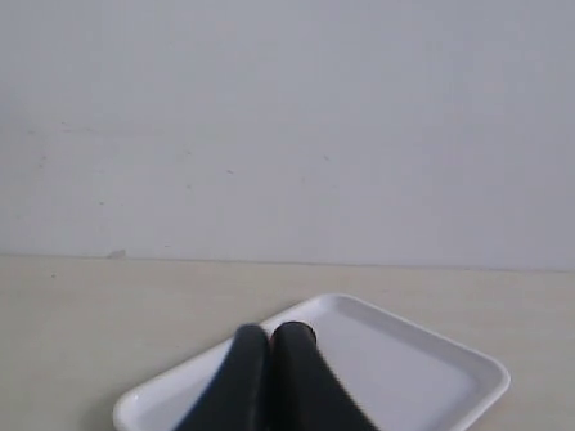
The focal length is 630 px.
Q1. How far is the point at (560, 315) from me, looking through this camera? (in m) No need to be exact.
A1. 0.60 m

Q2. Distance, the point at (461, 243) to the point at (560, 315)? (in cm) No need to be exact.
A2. 12 cm

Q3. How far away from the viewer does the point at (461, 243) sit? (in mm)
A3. 681 mm

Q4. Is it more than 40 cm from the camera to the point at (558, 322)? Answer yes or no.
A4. Yes

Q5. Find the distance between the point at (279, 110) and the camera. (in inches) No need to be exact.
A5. 25 in

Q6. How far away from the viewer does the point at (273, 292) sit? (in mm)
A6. 635 mm

